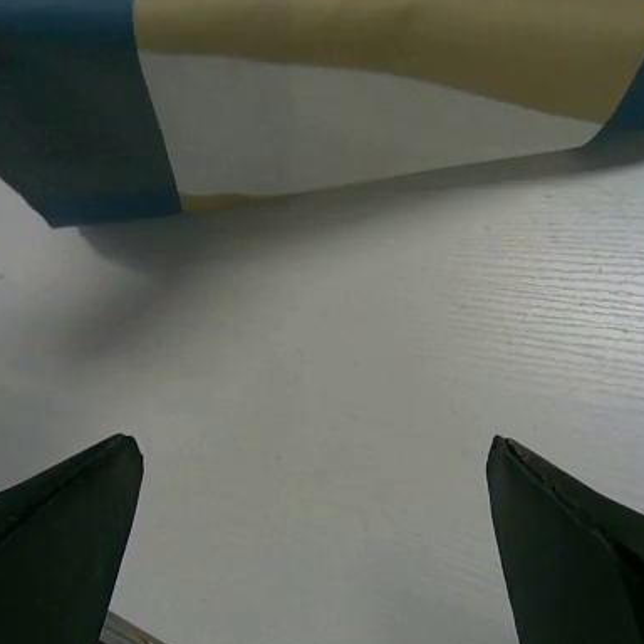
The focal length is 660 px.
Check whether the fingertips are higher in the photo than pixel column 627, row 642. yes
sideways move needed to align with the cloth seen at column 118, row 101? left: 3.8 inches
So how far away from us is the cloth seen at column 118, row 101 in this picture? 11.6 inches
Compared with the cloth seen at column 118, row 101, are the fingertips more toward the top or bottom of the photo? bottom
